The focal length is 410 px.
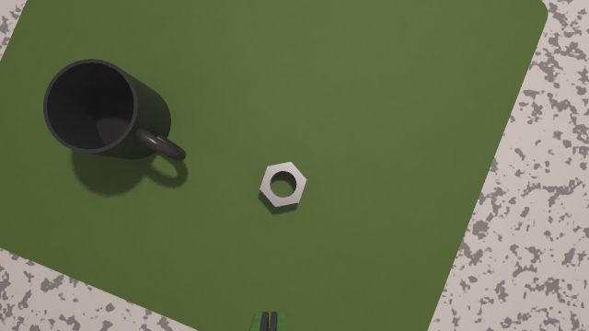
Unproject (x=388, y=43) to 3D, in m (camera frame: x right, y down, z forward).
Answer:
(0.093, -0.120, 0.406)

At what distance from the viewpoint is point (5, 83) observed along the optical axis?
408 millimetres

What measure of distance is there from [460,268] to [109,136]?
36.5 cm

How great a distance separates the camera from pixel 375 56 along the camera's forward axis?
1.330 ft

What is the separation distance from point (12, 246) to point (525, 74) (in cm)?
53.1

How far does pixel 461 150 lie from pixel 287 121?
0.17m

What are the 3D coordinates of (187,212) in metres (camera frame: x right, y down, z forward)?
(-0.104, 0.046, 0.400)

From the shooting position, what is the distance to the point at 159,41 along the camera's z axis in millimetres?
408

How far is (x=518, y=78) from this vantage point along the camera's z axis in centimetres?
40.3

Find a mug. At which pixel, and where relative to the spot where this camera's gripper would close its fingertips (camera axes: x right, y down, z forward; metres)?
(106,111), offset (-0.175, -0.110, 0.257)

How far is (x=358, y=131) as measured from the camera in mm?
402

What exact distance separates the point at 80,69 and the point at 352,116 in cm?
24.2

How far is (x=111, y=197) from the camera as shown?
1.318 ft

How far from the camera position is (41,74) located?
408 mm

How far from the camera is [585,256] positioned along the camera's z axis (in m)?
0.40

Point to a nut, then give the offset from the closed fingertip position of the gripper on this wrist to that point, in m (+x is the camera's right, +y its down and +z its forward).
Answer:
(268,184), offset (-0.016, -0.040, 0.235)
